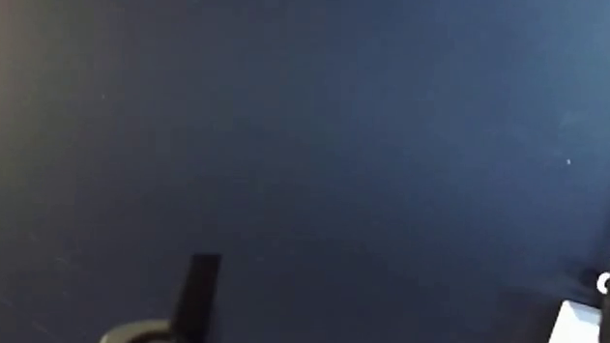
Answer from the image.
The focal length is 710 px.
What's the z-distance of pixel (518, 300) from the camera? A rough figure will do. Spell it out.
Forty-eight centimetres
What's the z-distance of pixel (334, 189) from the camera? A rough figure will do. Spell it out.
Forty-nine centimetres
What's the z-distance of pixel (111, 100) from the camera? A rough figure will do. Spell it out.
Fifty-two centimetres
